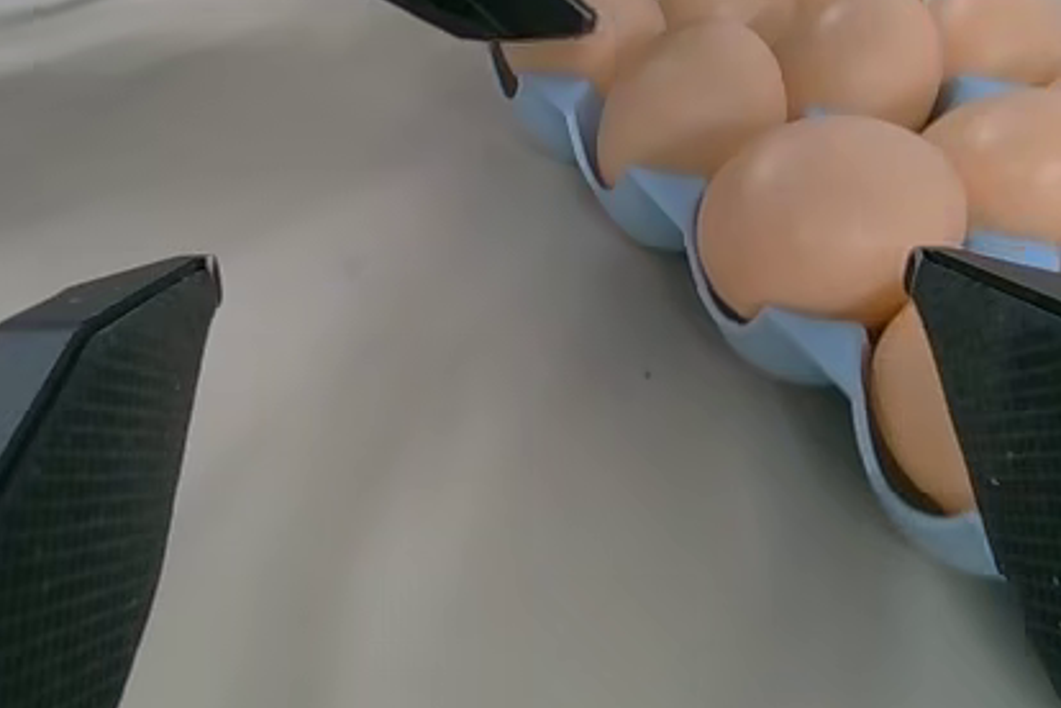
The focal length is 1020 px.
**Moving the egg carton at 816,352 away from the photo's centre by pulling: which side is the puller on, right or left? Return JSON.**
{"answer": "right"}

**If you had to point to where the egg carton at 816,352 isn't, would you point left or right of centre? Return JSON.**
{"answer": "left"}

